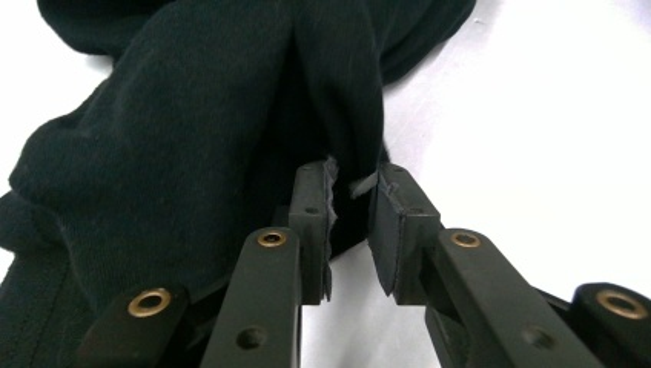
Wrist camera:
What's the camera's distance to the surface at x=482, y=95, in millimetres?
162 millimeters.

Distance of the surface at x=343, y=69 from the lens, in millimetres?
94 millimeters.

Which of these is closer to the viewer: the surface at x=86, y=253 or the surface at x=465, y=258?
The surface at x=465, y=258.

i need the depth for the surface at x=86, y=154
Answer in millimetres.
88 millimeters.

